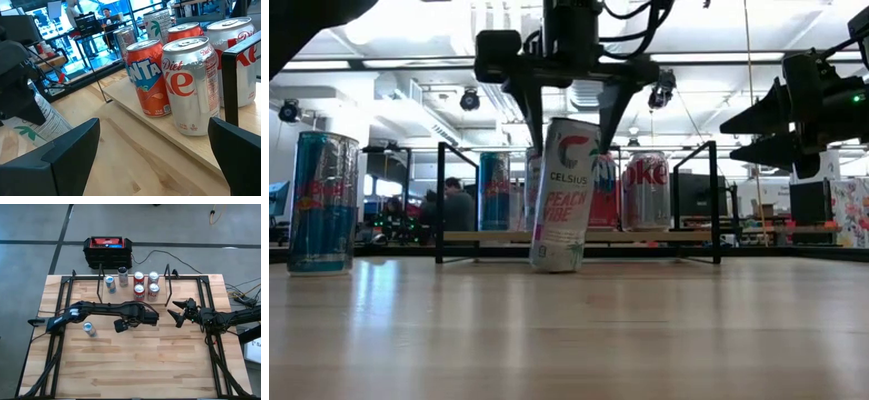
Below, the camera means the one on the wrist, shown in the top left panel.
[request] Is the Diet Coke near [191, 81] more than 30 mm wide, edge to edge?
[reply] Yes
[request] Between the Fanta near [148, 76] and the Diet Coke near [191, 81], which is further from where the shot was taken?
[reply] Fanta
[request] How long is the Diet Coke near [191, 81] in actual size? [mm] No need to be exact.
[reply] 132
